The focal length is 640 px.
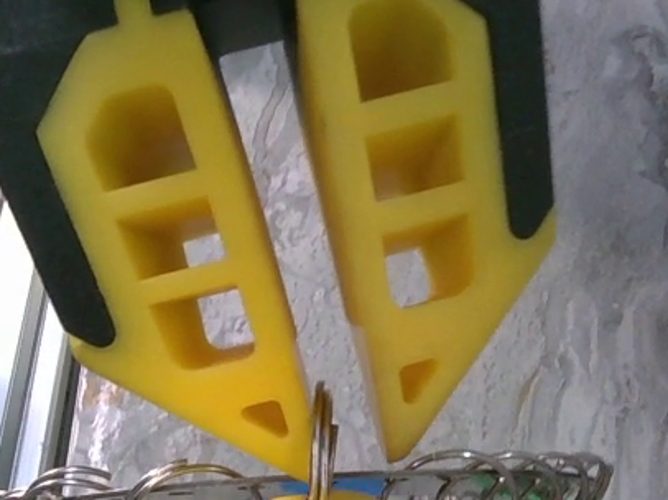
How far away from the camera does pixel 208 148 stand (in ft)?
0.236

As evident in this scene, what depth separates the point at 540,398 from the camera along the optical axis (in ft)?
0.844

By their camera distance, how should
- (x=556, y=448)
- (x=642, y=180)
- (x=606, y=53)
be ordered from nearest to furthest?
(x=556, y=448), (x=642, y=180), (x=606, y=53)

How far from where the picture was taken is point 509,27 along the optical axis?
0.239 ft

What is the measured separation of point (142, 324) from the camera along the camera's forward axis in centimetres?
7.6

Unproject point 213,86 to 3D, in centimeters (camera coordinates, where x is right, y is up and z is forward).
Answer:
(-1.3, 1.8, 7.1)

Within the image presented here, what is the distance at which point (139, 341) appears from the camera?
7.6 cm

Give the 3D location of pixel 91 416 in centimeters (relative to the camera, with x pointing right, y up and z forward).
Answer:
(-9.6, -6.6, 24.7)

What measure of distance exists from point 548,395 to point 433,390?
19.4 cm

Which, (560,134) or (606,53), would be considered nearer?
(560,134)

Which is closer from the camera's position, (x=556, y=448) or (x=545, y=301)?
(x=556, y=448)

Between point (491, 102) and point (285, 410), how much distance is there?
0.045 meters

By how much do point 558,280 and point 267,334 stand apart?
0.757 ft

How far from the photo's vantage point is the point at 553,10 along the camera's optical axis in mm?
363

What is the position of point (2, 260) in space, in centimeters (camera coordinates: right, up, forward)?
(-14.7, -0.5, 27.9)

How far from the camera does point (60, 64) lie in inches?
2.68

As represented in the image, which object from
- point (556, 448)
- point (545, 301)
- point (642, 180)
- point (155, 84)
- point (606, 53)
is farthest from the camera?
point (606, 53)

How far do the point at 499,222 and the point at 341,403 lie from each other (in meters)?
0.187

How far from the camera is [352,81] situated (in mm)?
72

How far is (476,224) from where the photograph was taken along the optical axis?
7.8 centimetres

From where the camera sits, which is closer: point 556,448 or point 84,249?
point 84,249

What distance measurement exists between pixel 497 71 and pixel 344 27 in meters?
0.018
